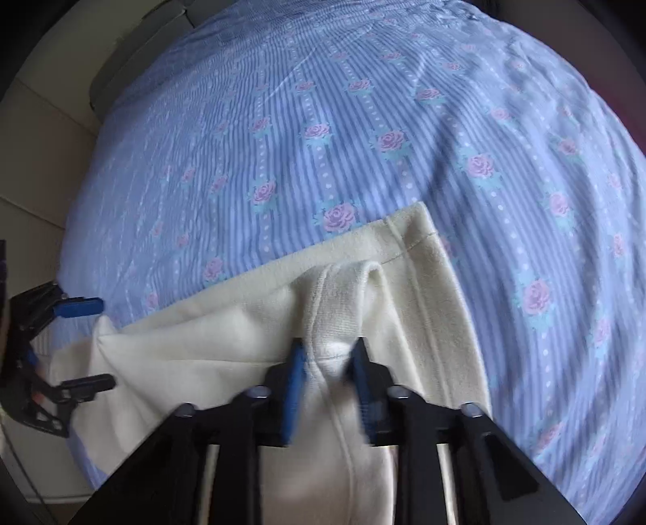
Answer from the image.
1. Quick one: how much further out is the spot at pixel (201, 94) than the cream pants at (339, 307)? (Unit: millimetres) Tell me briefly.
Approximately 184 mm.
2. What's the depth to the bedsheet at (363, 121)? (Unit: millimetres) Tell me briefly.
182 mm or so.
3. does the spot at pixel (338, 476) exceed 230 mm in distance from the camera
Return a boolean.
false
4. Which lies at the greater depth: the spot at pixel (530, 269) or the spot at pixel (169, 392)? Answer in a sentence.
It would be the spot at pixel (169, 392).
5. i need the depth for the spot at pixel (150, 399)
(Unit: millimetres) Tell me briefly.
182 mm from the camera.
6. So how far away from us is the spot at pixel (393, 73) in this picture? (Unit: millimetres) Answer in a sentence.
It's roughly 192 mm from the lens.
